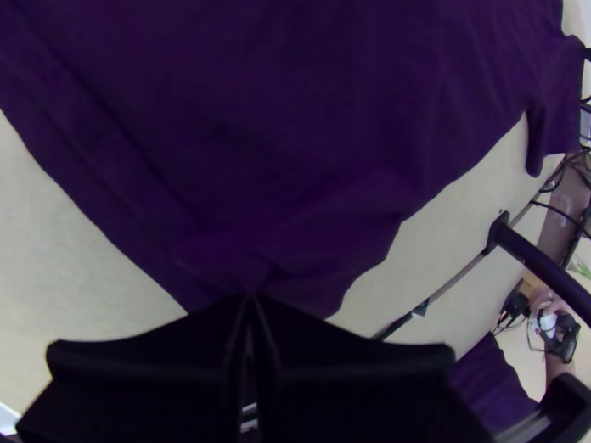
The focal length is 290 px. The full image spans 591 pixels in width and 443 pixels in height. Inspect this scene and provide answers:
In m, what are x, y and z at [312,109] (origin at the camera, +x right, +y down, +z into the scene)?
(0.010, -0.057, 0.142)

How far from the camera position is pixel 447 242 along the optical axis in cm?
26.5

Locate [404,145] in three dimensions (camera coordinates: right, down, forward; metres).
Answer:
(0.071, -0.048, 0.174)

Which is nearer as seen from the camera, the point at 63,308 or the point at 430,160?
the point at 63,308

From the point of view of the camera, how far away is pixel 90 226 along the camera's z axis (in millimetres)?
122

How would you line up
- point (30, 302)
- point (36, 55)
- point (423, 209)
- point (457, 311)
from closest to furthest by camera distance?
point (36, 55)
point (30, 302)
point (423, 209)
point (457, 311)

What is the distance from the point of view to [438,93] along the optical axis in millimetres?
169

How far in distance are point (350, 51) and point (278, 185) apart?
0.275 feet

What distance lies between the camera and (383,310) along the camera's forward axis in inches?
10.61

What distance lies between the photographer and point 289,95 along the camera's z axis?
0.133 meters

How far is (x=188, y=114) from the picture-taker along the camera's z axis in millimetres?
116

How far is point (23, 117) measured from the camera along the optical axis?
8.2 cm

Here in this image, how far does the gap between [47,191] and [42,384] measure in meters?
0.190

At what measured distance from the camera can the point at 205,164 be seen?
0.428 feet

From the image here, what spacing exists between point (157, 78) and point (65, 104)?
4.3 centimetres

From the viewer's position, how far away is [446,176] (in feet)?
0.682

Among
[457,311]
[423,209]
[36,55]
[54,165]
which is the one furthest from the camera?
[457,311]

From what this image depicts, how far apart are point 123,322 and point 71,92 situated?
143 millimetres

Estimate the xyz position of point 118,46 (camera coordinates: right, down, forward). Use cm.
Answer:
(-7.0, -7.4, 8.9)

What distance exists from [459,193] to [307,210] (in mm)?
166

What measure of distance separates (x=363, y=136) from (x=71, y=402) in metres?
0.171

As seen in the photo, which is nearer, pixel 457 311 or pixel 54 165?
pixel 54 165

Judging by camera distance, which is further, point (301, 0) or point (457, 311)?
point (457, 311)
